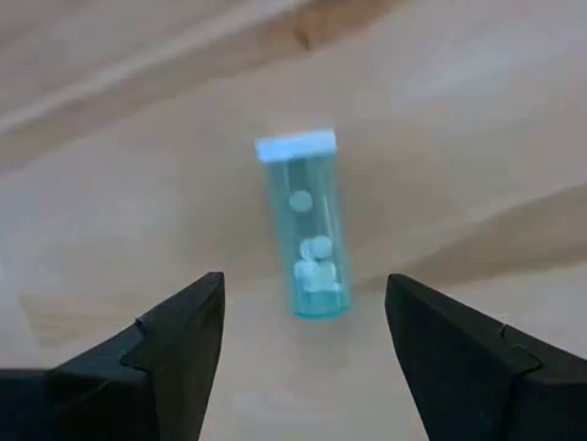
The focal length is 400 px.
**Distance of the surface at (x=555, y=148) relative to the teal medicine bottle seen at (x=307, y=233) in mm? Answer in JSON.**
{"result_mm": 95}

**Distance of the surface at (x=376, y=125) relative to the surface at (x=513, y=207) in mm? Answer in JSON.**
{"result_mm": 60}

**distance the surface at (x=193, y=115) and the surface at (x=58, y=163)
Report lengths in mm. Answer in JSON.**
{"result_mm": 59}

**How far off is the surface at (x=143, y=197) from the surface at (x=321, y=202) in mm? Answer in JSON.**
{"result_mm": 71}

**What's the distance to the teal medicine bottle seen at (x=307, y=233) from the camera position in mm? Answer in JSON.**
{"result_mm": 147}

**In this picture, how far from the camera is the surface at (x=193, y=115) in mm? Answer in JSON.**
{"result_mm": 149}

